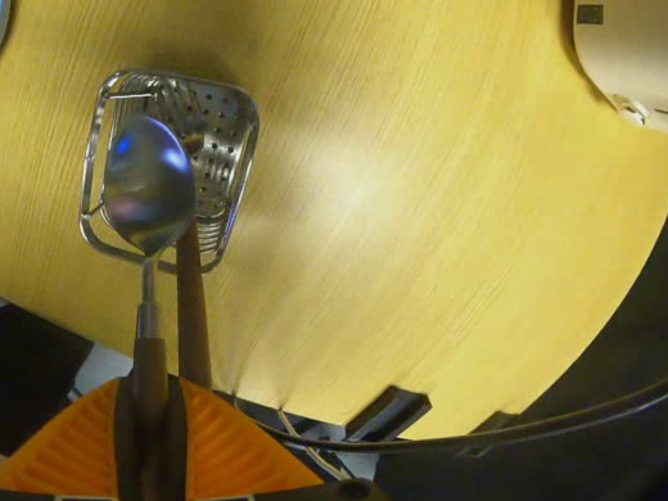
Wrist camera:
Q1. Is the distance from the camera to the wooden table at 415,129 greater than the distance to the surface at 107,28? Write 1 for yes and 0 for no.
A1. 1

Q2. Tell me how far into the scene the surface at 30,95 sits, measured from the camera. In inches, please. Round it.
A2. 9

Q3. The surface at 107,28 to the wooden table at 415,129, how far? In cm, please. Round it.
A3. 23

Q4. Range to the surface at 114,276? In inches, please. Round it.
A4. 12

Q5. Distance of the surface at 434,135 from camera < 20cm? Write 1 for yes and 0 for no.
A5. 0

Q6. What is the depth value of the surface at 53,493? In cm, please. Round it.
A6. 6

